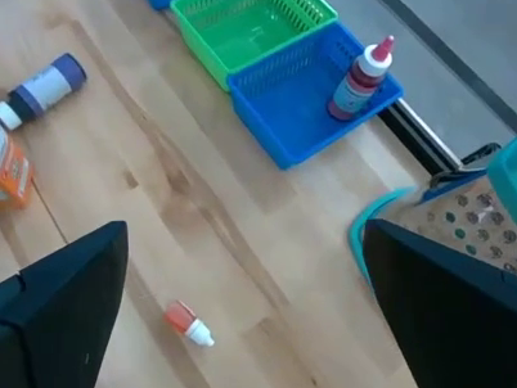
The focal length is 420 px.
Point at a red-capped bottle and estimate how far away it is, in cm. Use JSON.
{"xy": [363, 81], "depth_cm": 40.2}
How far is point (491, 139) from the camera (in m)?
1.496
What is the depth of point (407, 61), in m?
1.610
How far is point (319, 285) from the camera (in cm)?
39.5
